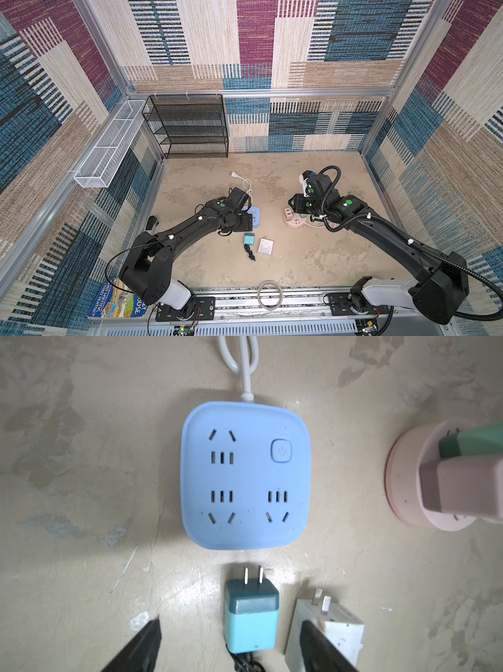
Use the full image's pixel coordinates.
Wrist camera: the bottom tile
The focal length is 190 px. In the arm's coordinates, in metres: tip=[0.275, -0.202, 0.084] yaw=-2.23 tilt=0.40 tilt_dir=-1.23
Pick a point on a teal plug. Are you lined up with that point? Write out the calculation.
Teal plug: pixel (250, 620)
Spot straight below the gripper: (215, 551)
Gap right in the image: about 0.024 m
Gap up in the image: about -0.046 m
Image right, in the arm's axes = (cos(yaw), sin(yaw)) = (cos(-2.23), sin(-2.23)) = (-0.612, -0.790)
Image up, in the arm's axes = (-sin(yaw), cos(yaw)) = (0.790, -0.612)
Move = gap right * image right + gap up * image up = 0.024 * (-0.612, -0.790) + (-0.046) * (0.790, -0.612) = (-0.051, 0.009) m
New position = tip + move = (0.275, -0.202) + (-0.051, 0.009) = (0.224, -0.193) m
Length of the move = sqrt((-0.051)^2 + 0.009^2) = 0.052 m
Lined up (within 0.02 m)? 0.052 >= 0.02, so no
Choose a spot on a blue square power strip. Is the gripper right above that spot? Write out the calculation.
Blue square power strip: pixel (245, 475)
Spot straight below the gripper: (215, 551)
Gap right in the image: about 0.018 m
Gap up in the image: about 0.060 m
Image right, in the arm's axes = (cos(yaw), sin(yaw)) = (cos(-2.23), sin(-2.23)) = (-0.612, -0.790)
Image up, in the arm's axes = (-sin(yaw), cos(yaw)) = (0.790, -0.612)
Move = gap right * image right + gap up * image up = 0.018 * (-0.612, -0.790) + 0.060 * (0.790, -0.612) = (0.036, -0.051) m
New position = tip + move = (0.275, -0.202) + (0.036, -0.051) = (0.311, -0.253) m
Length of the move = sqrt(0.036^2 + (-0.051)^2) = 0.062 m
Lined up (within 0.02 m)? 0.062 >= 0.02, so no
